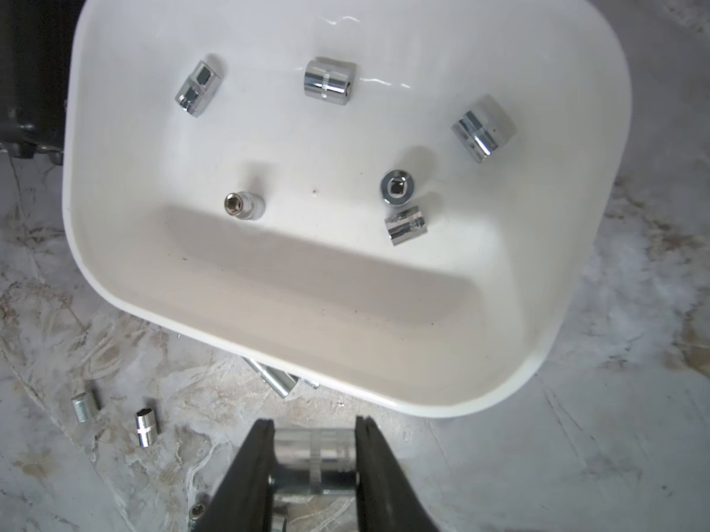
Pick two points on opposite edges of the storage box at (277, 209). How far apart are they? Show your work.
Actual size ≈ 24.8 cm
Endpoints: (62, 209), (605, 209)
Size in the image = 605 − 62 = 543 px
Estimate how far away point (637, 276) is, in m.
0.163
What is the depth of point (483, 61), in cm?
14.2
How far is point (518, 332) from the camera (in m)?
0.129
